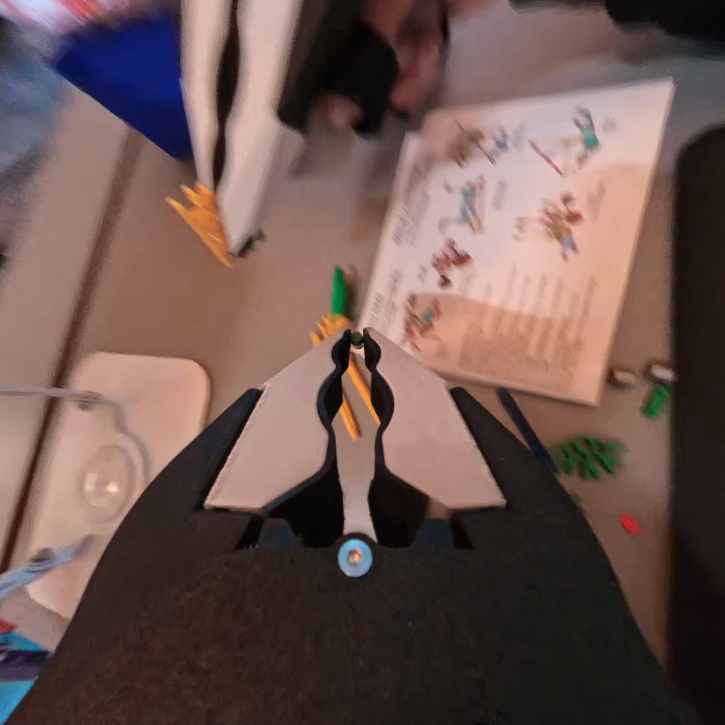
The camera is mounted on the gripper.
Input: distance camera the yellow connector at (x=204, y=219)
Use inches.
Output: Around 5 inches.
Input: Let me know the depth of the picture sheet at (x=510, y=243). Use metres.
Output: Around 0.19 metres.
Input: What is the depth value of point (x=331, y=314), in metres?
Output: The depth is 0.23 metres.
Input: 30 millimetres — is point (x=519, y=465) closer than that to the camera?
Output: No.
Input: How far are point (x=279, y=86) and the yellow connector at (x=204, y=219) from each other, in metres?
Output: Somewhere around 0.06 metres.
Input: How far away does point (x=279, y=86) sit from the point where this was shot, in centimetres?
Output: Roughly 10 centimetres from the viewpoint.
